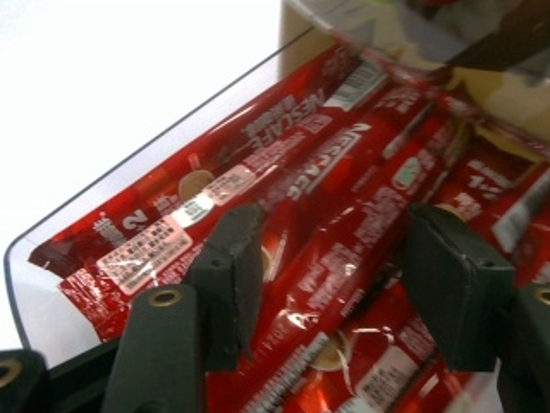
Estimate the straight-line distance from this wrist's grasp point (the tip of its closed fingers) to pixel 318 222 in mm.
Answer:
7

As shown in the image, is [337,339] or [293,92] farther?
[293,92]

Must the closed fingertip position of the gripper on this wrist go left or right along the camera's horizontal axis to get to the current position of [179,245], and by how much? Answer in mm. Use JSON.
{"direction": "left", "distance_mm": 45}

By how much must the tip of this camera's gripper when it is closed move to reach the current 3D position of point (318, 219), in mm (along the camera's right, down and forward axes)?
(-2, -2, 7)

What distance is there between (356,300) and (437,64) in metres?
0.07

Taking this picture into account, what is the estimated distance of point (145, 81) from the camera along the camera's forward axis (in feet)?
0.84

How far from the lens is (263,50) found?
0.940 feet

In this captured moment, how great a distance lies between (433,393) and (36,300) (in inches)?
4.29

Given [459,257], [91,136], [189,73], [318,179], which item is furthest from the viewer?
[189,73]

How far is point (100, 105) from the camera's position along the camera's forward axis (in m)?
0.24

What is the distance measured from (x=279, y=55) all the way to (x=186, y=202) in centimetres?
6.3

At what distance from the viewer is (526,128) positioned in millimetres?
90

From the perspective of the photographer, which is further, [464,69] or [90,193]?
[90,193]

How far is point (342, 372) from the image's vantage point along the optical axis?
9.5 centimetres

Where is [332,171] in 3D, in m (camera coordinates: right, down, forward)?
(0.019, -0.012, 0.122)

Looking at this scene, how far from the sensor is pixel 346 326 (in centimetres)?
10.2

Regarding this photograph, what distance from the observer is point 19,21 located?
0.30 meters

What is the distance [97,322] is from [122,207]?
0.03m

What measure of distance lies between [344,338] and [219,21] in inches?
11.30

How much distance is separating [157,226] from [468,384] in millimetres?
94

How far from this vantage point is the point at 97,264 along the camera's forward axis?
11.4 centimetres

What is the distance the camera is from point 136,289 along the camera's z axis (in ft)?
0.37

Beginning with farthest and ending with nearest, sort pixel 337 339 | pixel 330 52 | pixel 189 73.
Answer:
pixel 189 73 → pixel 330 52 → pixel 337 339

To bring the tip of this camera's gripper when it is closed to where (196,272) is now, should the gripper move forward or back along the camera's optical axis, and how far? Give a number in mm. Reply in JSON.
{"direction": "back", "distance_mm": 40}

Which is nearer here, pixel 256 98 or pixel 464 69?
pixel 464 69

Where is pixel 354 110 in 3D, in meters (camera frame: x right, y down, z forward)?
(0.030, -0.036, 0.138)

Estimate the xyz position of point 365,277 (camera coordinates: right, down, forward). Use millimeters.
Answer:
(25, 20, 103)
